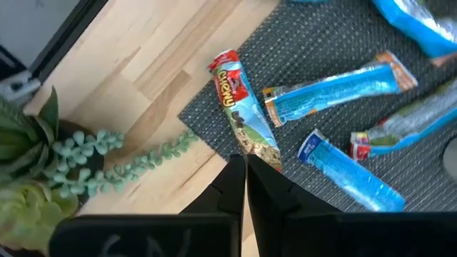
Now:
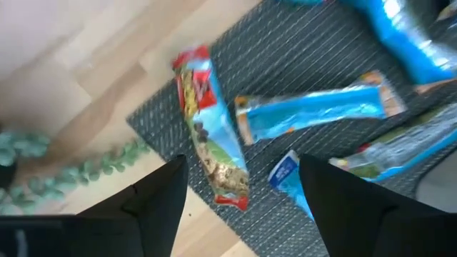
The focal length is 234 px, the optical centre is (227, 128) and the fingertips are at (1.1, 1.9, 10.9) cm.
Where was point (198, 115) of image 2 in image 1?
[234, 106]
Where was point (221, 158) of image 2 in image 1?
[256, 138]
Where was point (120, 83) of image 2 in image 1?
[170, 88]
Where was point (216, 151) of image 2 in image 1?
[251, 133]
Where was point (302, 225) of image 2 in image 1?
[332, 195]
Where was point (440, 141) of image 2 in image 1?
[455, 107]
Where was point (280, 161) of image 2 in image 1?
[306, 139]
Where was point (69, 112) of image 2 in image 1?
[135, 114]
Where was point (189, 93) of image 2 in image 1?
[225, 89]
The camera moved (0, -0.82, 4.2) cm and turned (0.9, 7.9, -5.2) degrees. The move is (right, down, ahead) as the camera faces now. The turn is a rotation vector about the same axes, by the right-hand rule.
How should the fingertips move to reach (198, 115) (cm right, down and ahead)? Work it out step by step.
Match in image 1: (234, 106)
Lens distortion: small
Without the rotation = (234, 106) rotated by (-0.9, -7.9, 5.2) degrees = (204, 109)
Parallax in x = 204 − 198 = 6 px, too small to triangulate
Estimated depth ≈ 16.9 cm
Right of the camera = (x − centre x) × depth ÷ focal length = (198 − 227) × 16.9 ÷ 234 = -2.1 cm
Down from the camera = (y − centre y) × depth ÷ focal length = (115 − 128) × 16.9 ÷ 234 = -0.9 cm
From the fingertips = (right, down, depth) − fingertips = (-2.1, -0.9, 16.9) − (1.1, 1.9, 10.9) = (-3.2, -2.8, 6.0) cm
Between the fingers? no
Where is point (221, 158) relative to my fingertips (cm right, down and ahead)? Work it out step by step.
Match in image 1: (256, 138)
Lens distortion: small
Without the rotation = (256, 138) rotated by (-0.9, -7.9, 5.2) degrees = (222, 143)
Parallax in y = 143 − 158 = -15 px
Pixels from centre = 143 − 128 = 15 px
Depth = (focal length × move down − pixels from centre × move ahead) ÷ parallax = (234 × (-0.82) − 15 × 4.2) ÷ (-15) = (-191.88 − 63) ÷ (-15) = -254.88 ÷ (-15) = 17.0 cm
Right of the camera = (x − centre x) × depth ÷ focal length = (221 − 227) × 17.0 ÷ 234 = -0.4 cm
Down from the camera = (y − centre y) × depth ÷ focal length = (158 − 128) × 17.0 ÷ 234 = 2.2 cm
From the fingertips = (right, down, depth) − fingertips = (-0.4, 2.2, 17.0) − (1.1, 1.9, 10.9) = (-1.5, 0.3, 6.1) cm
Between the fingers? no
